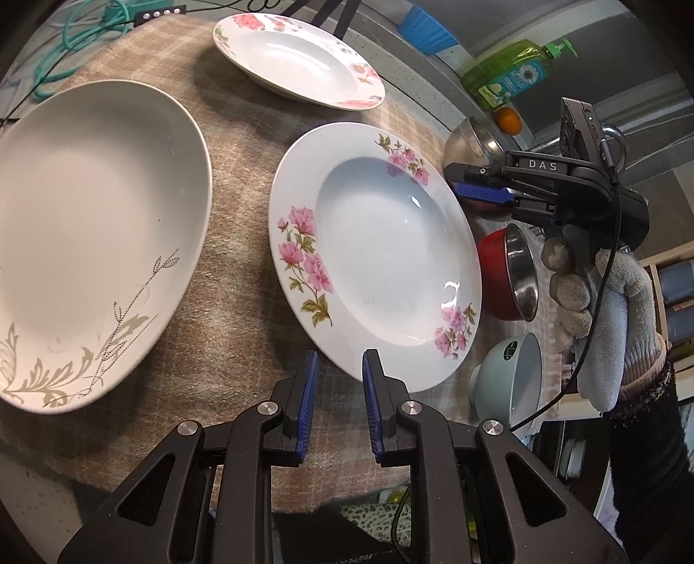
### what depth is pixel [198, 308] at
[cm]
12.4 centimetres

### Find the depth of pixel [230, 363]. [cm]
12.7 centimetres

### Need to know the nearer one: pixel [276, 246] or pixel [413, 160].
pixel [276, 246]

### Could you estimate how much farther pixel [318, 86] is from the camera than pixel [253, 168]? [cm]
5.8 centimetres

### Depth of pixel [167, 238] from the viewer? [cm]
10.6 centimetres

